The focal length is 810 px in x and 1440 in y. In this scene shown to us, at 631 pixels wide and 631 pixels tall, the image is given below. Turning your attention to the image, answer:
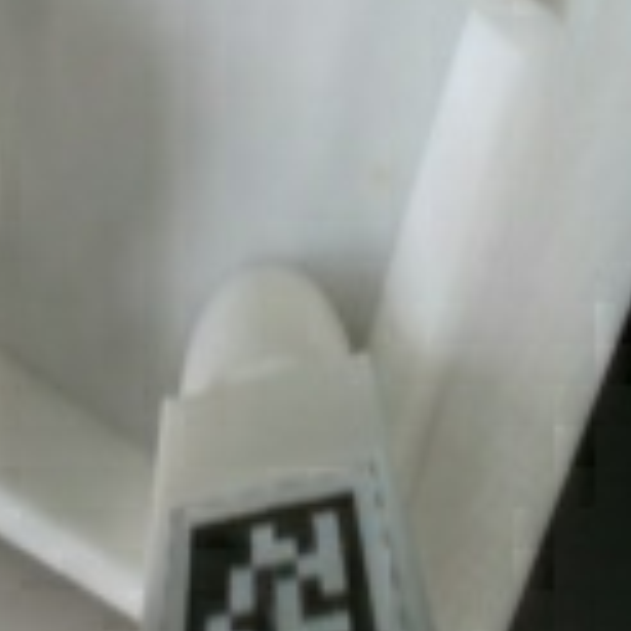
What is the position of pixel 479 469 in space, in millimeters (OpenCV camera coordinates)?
(25, 13, 126)

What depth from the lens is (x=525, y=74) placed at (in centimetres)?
11.6

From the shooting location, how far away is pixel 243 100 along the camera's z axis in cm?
13.8

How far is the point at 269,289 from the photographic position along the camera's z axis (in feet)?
0.458

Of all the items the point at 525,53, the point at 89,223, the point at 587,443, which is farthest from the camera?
the point at 587,443

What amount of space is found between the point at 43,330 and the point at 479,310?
0.247 feet

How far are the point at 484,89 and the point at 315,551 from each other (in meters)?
0.053

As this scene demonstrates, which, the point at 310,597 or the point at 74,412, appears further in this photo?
the point at 74,412

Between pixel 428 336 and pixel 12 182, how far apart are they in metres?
0.071

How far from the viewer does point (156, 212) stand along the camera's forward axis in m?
0.140

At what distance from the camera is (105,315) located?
14.3 cm

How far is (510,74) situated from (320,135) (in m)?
0.035

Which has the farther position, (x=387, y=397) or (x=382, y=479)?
(x=387, y=397)

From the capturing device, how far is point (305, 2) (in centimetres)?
13.6

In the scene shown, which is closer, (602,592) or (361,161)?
(361,161)

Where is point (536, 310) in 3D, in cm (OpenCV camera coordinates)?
(3.2, 0.0, 12.2)

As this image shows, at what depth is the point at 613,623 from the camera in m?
0.170

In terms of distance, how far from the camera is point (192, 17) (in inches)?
5.28

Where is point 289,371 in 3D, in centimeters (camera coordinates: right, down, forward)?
(-0.4, 0.5, 11.9)

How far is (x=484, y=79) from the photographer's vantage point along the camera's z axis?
4.95 inches

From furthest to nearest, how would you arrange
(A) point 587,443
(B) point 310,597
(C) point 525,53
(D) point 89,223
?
1. (A) point 587,443
2. (D) point 89,223
3. (C) point 525,53
4. (B) point 310,597

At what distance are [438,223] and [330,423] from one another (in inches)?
1.22
